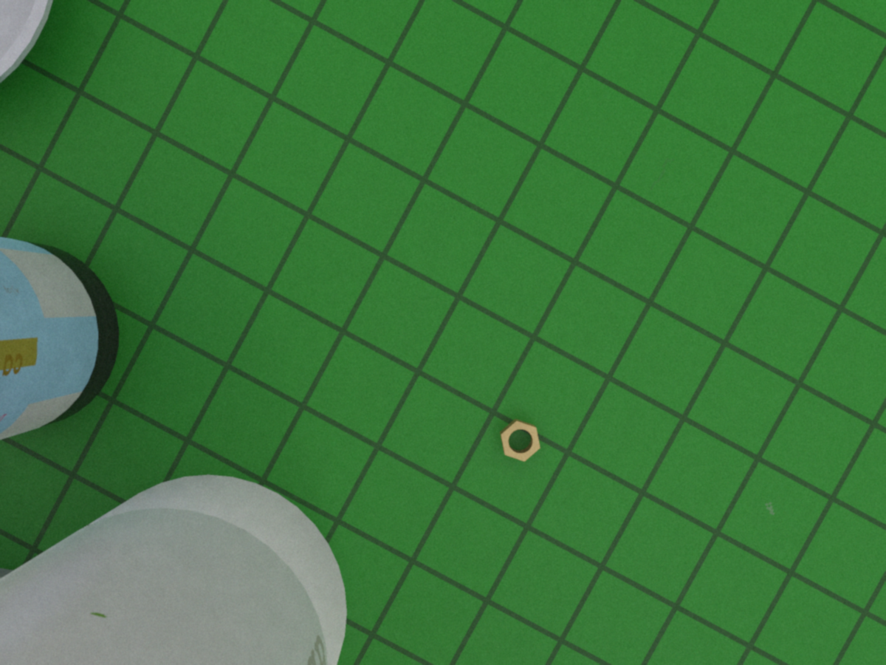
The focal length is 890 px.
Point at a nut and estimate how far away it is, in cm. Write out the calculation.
Location: (523, 452)
Opposite edges: (515, 419), (524, 460)
Apparent size = sqrt((524 - 515)**2 + (460 - 419)**2) = 42 px
Actual size ~ 1.1 cm
Distance = focal length * actual size / apparent size = 890 * 1.1 / 42 = 23.3 cm
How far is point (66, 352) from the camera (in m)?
0.208
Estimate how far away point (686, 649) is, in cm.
24.5
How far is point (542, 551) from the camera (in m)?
0.244
